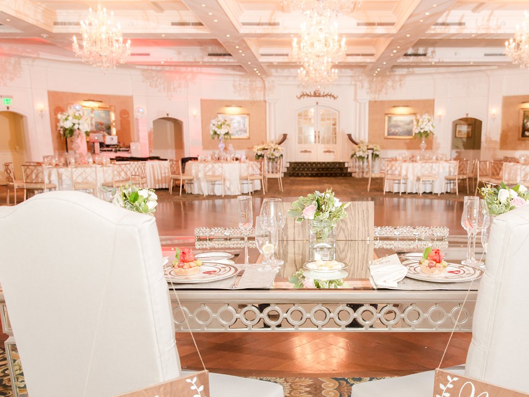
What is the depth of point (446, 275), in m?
1.865
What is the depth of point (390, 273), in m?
1.932
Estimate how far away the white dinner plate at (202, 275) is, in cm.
187.6
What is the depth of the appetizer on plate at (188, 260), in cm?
189.0
